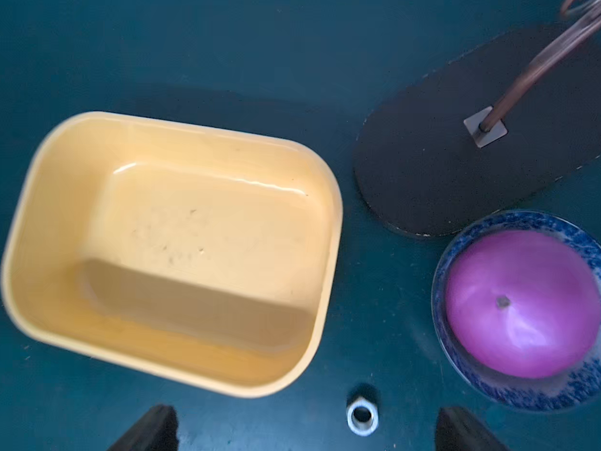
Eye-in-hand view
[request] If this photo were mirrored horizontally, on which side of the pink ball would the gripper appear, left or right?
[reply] right
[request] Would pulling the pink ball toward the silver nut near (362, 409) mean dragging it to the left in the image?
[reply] yes
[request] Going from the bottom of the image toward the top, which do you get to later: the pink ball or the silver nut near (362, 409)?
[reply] the pink ball
